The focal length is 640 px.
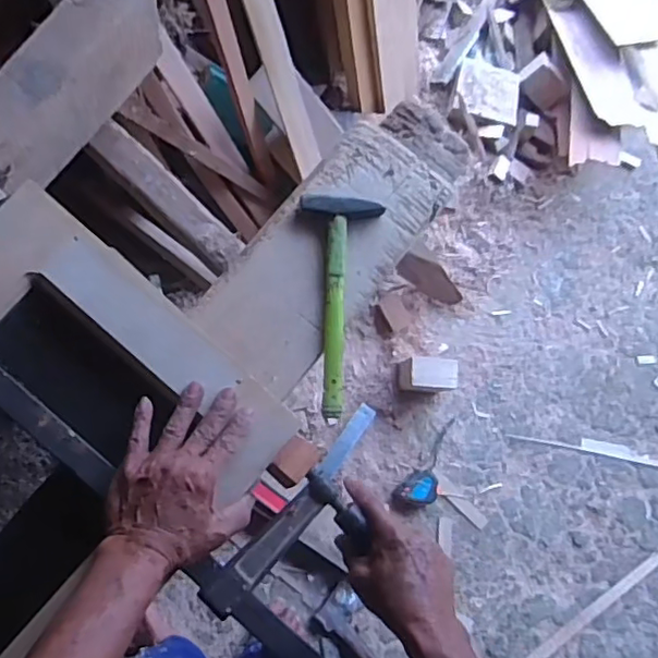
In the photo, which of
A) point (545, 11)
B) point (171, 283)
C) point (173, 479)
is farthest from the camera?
point (545, 11)

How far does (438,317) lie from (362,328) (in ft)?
0.56

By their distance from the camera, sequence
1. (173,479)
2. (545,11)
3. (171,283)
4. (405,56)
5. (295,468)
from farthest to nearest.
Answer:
(545,11) > (405,56) > (171,283) > (295,468) > (173,479)

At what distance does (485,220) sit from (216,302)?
96.2 centimetres

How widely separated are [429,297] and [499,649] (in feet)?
2.48

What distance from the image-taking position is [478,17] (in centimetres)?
161.4

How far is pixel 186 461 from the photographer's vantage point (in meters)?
0.53

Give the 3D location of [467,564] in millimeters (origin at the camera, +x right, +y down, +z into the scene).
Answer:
(292, 508, 1348)

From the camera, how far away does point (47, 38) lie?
713mm

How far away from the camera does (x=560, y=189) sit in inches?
61.68

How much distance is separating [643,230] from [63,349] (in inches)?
55.01

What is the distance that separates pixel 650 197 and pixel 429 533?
911 mm

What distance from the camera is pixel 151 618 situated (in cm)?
118.2

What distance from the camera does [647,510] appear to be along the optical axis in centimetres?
143.3

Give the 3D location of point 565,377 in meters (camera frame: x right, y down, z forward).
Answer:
(0.507, 0.119, 1.477)

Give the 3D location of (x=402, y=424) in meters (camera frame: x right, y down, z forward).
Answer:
(0.153, 0.213, 1.391)

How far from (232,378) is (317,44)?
1005 millimetres

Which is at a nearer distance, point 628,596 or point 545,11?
point 628,596

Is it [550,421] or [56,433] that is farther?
[550,421]

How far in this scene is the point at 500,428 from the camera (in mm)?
1427

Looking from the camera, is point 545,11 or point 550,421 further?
point 545,11

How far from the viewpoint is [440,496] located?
1.38 m

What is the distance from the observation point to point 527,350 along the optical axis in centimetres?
148.5
